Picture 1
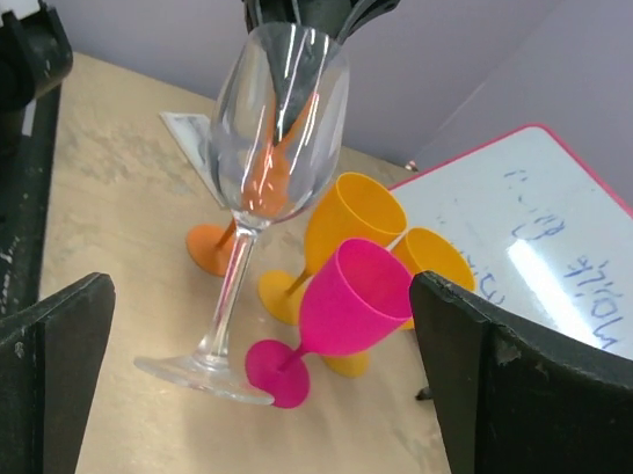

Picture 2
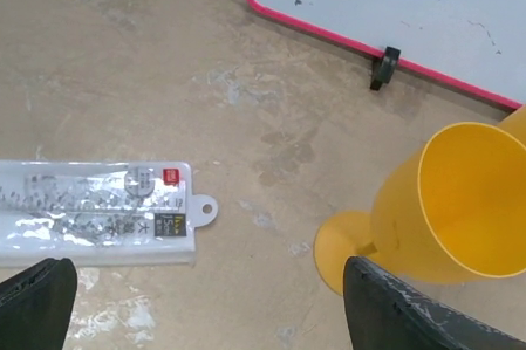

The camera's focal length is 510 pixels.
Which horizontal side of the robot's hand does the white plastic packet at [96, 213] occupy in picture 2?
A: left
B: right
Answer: A
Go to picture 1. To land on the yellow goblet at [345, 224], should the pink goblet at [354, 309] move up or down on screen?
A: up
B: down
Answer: A
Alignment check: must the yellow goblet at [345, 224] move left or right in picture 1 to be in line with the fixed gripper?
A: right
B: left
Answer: B
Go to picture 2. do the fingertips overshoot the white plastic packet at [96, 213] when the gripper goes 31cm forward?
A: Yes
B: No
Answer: A
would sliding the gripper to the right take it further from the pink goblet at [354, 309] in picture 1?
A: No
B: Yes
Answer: A
